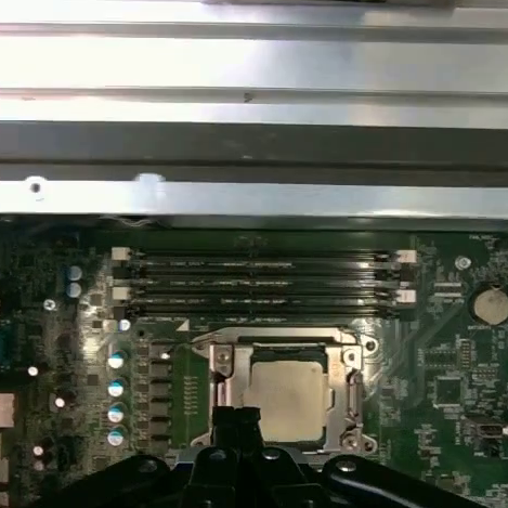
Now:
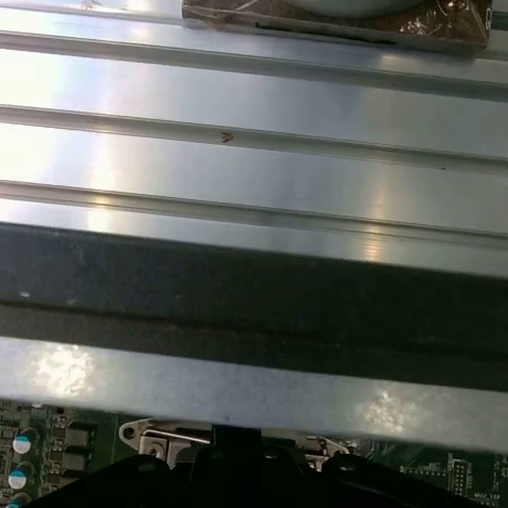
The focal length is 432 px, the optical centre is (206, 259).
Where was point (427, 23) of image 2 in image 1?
out of view
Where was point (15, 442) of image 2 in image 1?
[110, 360]
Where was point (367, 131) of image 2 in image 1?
[368, 80]
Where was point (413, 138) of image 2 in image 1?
[406, 82]
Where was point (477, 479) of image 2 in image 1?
[479, 352]
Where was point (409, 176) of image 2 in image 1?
[406, 115]
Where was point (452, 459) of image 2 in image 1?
[459, 339]
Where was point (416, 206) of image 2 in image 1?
hidden
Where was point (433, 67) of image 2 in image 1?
[419, 19]
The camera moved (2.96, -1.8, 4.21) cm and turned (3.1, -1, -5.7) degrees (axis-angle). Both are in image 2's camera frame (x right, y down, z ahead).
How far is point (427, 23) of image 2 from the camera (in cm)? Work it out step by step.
Same point in image 1: out of view, so can't triangulate
Depth ~ 21.8 cm
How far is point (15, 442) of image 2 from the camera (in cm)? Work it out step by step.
Same point in image 1: (110, 360)
Lens distortion: small
With the camera's turn undone = (110, 360) rotated by (-3.1, 1, 5.7) degrees = (106, 375)
Shift in x = 106 - 15 = 91 px
Pixels from centre = 106 - 206 = -100 px
Depth = (focal length * move right - pixels from centre * move ahead) / shift = (432 * 2.96 - (-100) * 4.21) / 91 = (1278.72 - (-421)) / 91 = 1699.72 / 91 = 18.7 cm
